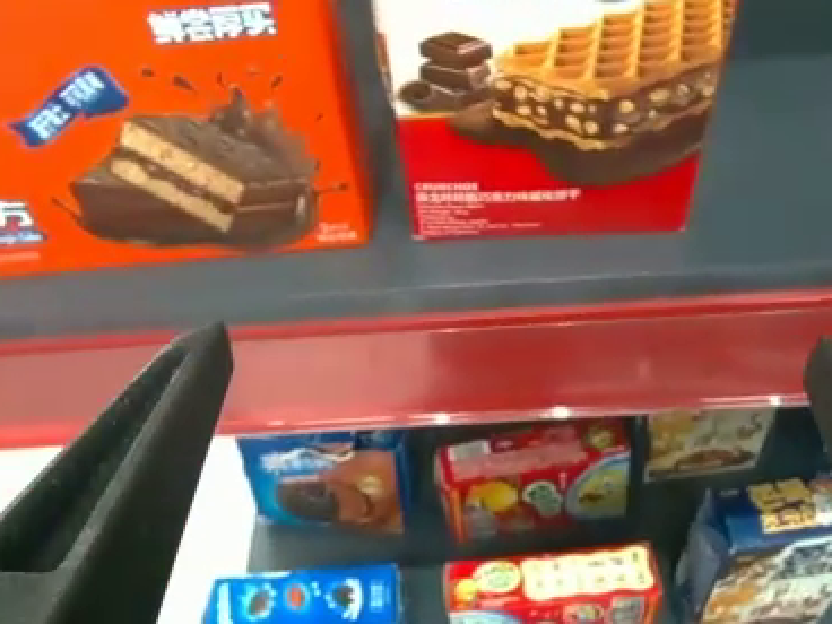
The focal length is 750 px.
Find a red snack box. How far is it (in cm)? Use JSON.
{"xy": [546, 602], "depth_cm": 50.6}
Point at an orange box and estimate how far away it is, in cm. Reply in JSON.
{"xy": [39, 127], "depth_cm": 20.9}
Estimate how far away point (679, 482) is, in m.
0.62
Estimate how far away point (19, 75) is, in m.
0.20
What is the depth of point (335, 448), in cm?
55.1
